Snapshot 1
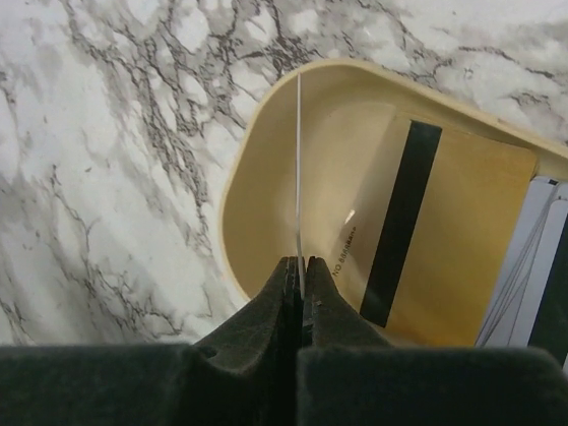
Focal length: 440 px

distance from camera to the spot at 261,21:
21.4 centimetres
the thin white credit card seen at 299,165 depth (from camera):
19.4 centimetres
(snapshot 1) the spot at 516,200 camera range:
15.2 centimetres
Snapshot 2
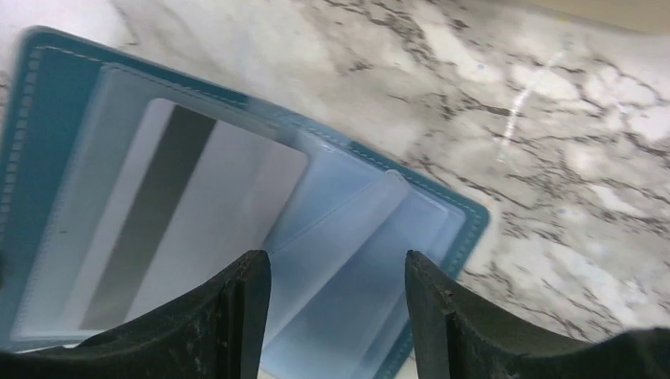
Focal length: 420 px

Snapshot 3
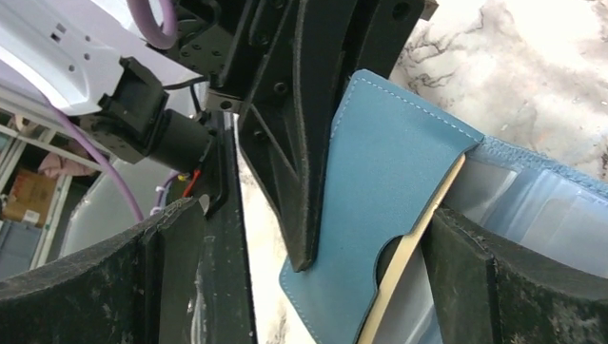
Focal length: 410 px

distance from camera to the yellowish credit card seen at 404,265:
13.2 centimetres
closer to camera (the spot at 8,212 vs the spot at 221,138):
the spot at 221,138
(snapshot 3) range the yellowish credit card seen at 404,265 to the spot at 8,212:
259.4 centimetres
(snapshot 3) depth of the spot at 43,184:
242.1 centimetres
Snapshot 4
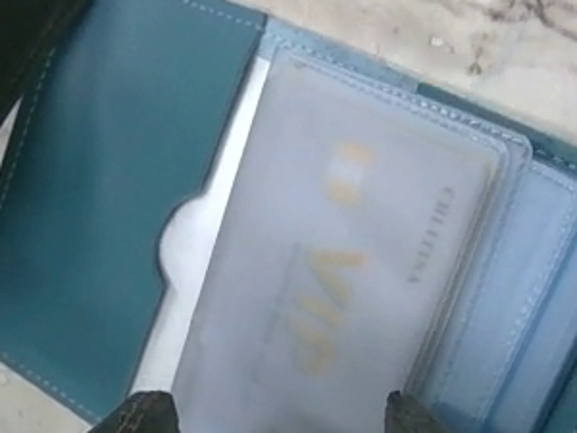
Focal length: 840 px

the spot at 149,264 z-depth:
20.0 centimetres
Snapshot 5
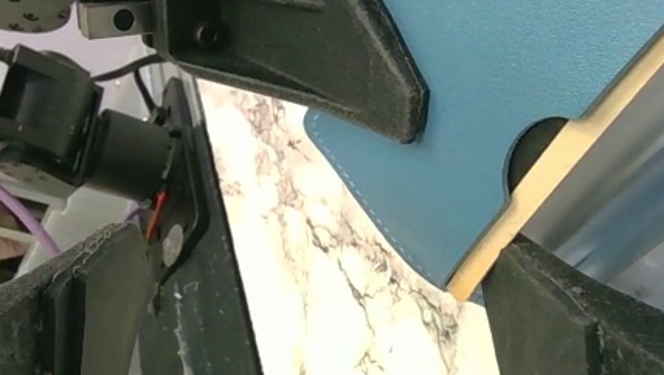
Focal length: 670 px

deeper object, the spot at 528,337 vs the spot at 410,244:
the spot at 410,244
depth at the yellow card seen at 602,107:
11.0 centimetres
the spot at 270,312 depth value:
35.5 centimetres
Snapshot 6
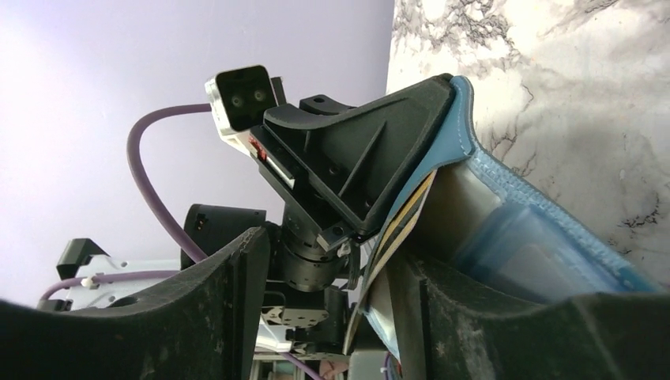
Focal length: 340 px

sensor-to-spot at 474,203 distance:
11.1 centimetres
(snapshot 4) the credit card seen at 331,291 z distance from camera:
16.3 centimetres
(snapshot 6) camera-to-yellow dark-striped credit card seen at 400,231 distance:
11.7 centimetres
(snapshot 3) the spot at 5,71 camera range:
61.3 centimetres
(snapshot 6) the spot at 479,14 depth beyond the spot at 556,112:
8.9 centimetres
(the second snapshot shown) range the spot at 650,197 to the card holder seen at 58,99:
18.3 centimetres
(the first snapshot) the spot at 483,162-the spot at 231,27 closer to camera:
the spot at 483,162
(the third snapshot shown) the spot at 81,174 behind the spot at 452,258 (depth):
246.1 centimetres
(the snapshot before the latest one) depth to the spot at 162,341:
45.9 centimetres
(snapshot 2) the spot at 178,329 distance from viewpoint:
7.9 centimetres
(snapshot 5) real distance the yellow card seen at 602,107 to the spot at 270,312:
26.8 centimetres
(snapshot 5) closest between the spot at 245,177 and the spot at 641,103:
the spot at 641,103
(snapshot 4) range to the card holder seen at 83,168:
21.2 centimetres
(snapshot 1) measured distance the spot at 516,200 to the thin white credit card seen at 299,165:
8.9 centimetres
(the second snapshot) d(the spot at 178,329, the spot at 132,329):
1.0 centimetres
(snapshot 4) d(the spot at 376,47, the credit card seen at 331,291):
4.8 centimetres
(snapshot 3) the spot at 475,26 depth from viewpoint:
26.0 centimetres
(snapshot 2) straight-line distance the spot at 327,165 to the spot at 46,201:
8.4 centimetres
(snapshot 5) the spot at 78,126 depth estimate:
46.6 centimetres
